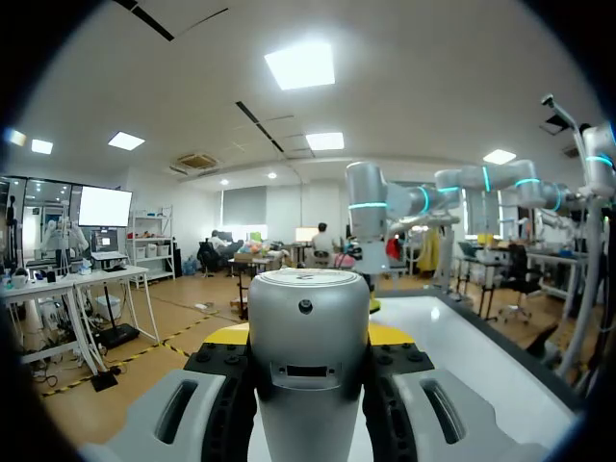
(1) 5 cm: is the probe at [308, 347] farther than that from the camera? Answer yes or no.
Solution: yes
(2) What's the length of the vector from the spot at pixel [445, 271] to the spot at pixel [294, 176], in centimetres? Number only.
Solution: 398.0
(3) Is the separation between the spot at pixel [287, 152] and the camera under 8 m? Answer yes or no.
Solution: yes
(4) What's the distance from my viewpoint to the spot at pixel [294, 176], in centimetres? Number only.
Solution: 485.6
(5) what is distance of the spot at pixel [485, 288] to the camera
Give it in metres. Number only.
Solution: 1.589
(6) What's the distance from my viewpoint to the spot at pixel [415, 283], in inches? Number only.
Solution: 137.5
